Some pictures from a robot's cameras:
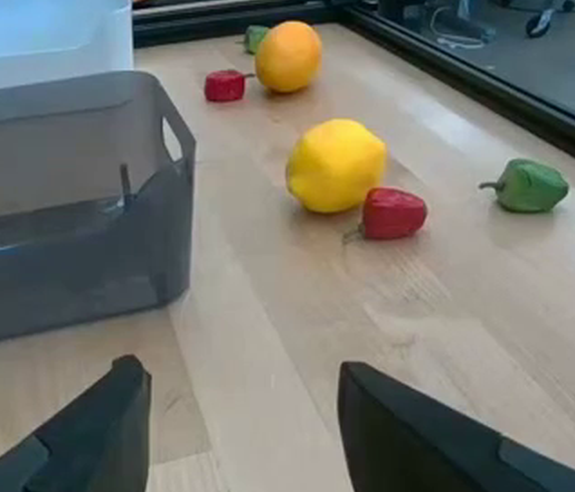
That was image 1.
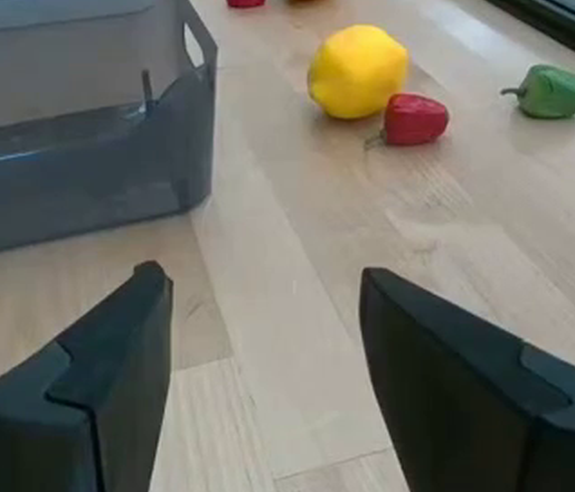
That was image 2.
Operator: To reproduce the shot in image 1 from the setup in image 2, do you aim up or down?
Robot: Up
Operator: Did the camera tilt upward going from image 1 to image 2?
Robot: No
